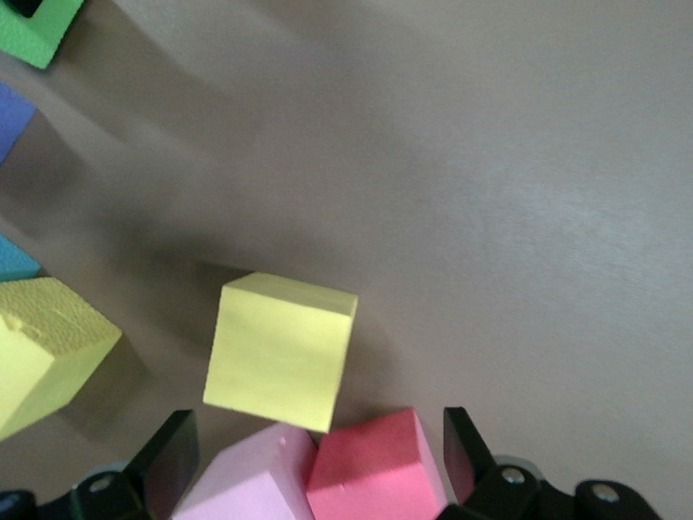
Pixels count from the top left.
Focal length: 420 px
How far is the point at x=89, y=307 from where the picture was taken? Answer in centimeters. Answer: 26.6
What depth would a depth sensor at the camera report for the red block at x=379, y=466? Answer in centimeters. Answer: 21.0
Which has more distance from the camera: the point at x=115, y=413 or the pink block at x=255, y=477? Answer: point at x=115, y=413
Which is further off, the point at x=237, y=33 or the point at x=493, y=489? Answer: point at x=237, y=33
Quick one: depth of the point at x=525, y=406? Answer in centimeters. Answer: 25.0
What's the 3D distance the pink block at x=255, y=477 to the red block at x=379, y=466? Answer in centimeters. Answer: 6.2
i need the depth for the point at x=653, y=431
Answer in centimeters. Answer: 24.5
